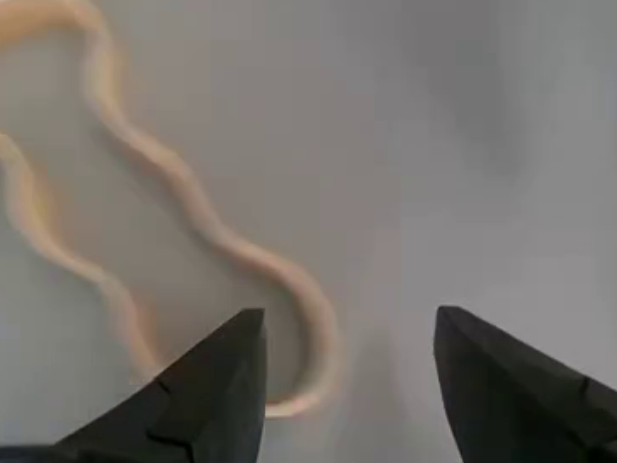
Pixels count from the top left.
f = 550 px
| measured depth of the spot at (461, 106) (inches) | 6.3 |
| d_depth(the spot at (254, 16), the spot at (58, 422)) (inches) | 1.6 |
| the spot at (175, 332) depth (from camera) (inches) | 5.5 |
| farther target (the spot at (381, 429), the spot at (388, 174)) | spot at (388, 174) |
| the spot at (503, 411) distance from lens (inches) | 3.1 |
